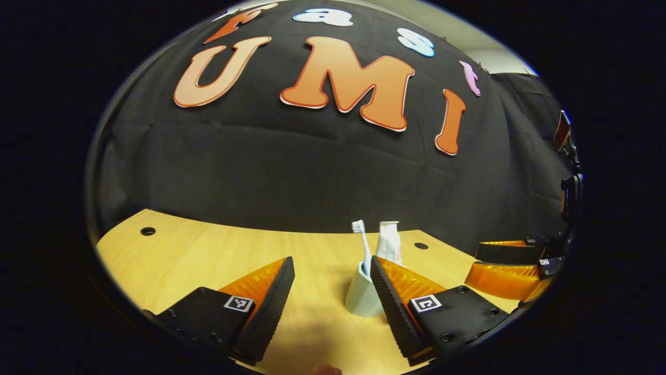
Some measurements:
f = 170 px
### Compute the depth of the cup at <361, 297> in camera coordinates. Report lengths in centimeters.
20.6 cm

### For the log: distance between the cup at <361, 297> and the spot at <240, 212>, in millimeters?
412 mm

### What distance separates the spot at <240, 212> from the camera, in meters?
0.439 m

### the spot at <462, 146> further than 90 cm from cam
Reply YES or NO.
NO

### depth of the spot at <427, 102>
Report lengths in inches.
17.9 in

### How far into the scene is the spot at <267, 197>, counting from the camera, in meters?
0.448 m

